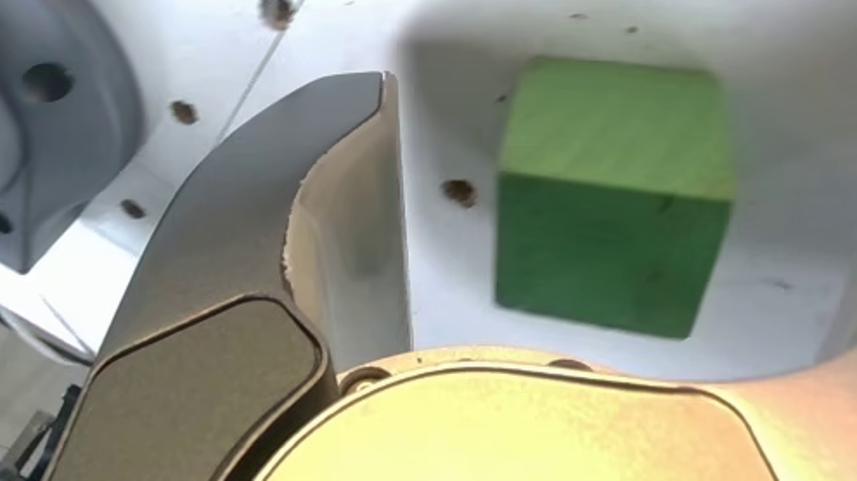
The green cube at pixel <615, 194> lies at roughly 4.7 in from the camera.
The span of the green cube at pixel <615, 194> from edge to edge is 1.5 in.
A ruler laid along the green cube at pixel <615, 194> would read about 2.2 in.
